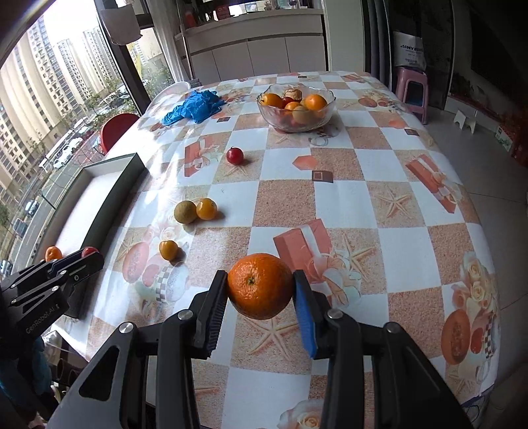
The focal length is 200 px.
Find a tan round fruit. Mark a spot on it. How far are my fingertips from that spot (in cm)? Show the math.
Where the fingertips would meet: at (260, 281), depth ≈ 12.9 cm
Tan round fruit: at (185, 209), depth ≈ 20.6 cm
Forward = object depth − fingertip depth = 20.6 − 12.9 = 7.7 cm
Right of the fingertips ≈ -7.9 cm
Down from the fingertips ≈ -5.4 cm
Total distance = √(forward² + right² + down²) = √(7.7² + (-7.9)² + (-5.4)²) = 12.3 cm
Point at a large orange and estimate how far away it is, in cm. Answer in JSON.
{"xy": [259, 280], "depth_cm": 9.9}
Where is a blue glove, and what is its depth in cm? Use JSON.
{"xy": [202, 105], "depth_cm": 36.9}
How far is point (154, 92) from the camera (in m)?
1.164
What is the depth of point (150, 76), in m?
1.122
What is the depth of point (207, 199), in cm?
21.0
